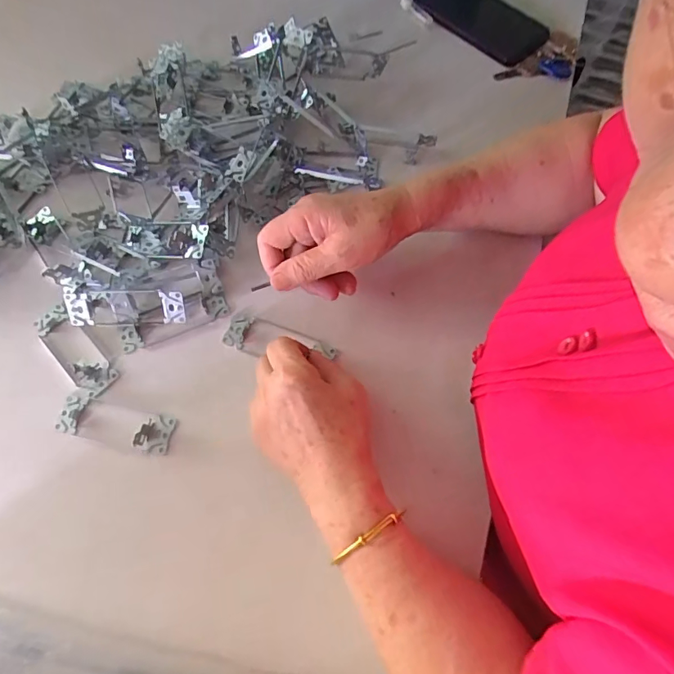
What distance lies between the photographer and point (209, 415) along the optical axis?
0.422m

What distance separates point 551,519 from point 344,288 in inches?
9.79

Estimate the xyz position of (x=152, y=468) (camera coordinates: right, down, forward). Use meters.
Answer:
(-0.159, 0.113, 0.403)

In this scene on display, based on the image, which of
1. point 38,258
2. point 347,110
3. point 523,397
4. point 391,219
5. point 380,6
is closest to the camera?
point 523,397

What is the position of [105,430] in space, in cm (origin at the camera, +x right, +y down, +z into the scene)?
(-20.5, 8.3, 41.6)

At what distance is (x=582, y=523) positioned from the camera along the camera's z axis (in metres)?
0.226

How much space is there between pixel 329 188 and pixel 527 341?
0.277 m

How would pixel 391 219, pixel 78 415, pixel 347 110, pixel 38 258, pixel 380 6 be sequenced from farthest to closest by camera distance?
pixel 380 6 → pixel 347 110 → pixel 38 258 → pixel 78 415 → pixel 391 219

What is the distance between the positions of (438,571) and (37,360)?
403 millimetres

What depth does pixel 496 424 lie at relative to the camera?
0.312m

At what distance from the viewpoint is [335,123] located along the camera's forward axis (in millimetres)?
555

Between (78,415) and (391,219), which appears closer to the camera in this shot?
(391,219)

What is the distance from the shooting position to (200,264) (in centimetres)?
45.3

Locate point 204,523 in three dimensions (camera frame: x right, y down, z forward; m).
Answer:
(-0.109, 0.153, 0.382)

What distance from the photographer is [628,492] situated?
0.696 ft

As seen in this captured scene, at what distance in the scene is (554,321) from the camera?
30.5cm

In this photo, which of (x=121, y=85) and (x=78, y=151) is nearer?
(x=78, y=151)

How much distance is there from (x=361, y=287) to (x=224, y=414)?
0.175 metres

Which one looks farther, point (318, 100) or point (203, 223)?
point (318, 100)

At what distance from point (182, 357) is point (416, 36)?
0.480 metres

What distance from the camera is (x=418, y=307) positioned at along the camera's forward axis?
45.9 centimetres

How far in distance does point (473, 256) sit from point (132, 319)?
342 mm

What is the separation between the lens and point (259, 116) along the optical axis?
0.529m
